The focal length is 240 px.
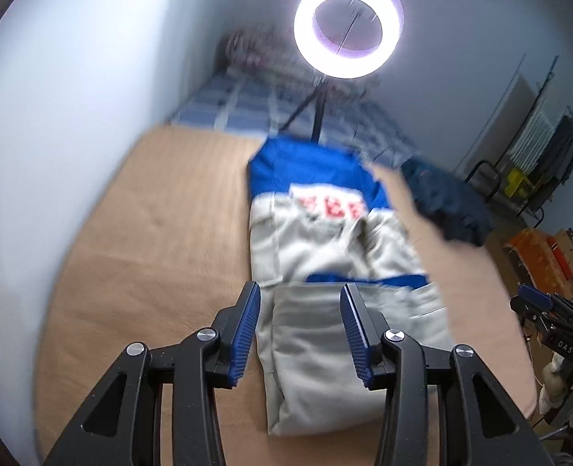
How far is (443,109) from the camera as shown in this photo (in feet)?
5.221

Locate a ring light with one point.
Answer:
(348, 28)

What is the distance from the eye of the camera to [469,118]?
1.649 metres

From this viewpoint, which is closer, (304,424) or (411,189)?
(304,424)

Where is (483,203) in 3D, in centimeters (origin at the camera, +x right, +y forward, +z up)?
(64.1, 60.4, 9.6)

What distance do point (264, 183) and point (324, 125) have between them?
482mm

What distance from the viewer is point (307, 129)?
71.3 cm

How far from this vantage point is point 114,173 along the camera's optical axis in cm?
34.9

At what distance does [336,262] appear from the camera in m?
0.344

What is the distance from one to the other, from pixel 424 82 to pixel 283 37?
1.294m

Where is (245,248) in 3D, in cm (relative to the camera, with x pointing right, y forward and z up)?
(-5.9, 34.9, -2.3)

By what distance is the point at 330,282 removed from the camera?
1.033 ft

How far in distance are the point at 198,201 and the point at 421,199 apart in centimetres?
55.1

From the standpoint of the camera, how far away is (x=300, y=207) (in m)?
0.386

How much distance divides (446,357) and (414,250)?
17.92 inches

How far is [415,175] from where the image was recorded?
2.109 feet

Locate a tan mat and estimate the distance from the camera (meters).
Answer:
[147, 231], 0.321 meters

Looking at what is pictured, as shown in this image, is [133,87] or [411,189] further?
[411,189]

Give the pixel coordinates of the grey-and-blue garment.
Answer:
[329,254]

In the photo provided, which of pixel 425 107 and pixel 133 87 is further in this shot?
pixel 425 107
